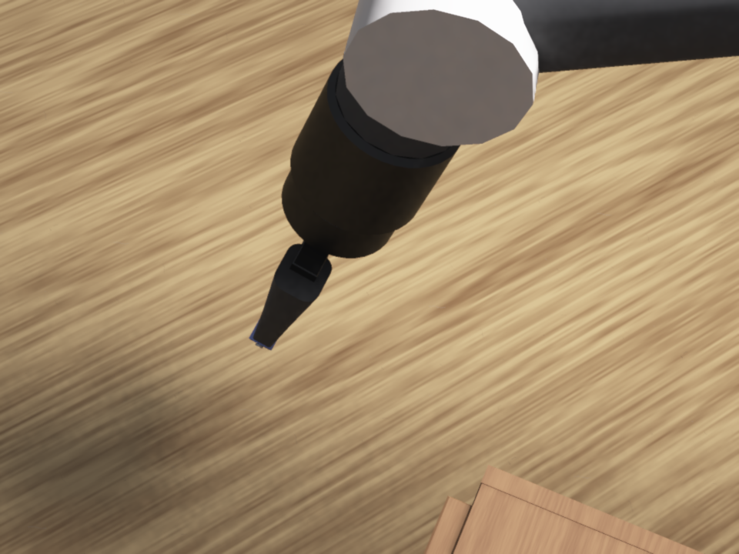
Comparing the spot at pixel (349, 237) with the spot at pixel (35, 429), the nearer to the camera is the spot at pixel (349, 237).
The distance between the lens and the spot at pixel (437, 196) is 1.23 m.
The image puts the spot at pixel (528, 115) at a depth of 1.28 m.
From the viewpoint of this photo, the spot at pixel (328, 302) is 1.16 m away.
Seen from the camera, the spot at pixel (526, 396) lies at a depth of 1.14 m.
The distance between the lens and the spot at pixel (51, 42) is 1.26 m.
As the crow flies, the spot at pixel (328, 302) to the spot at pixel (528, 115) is 0.23 m.
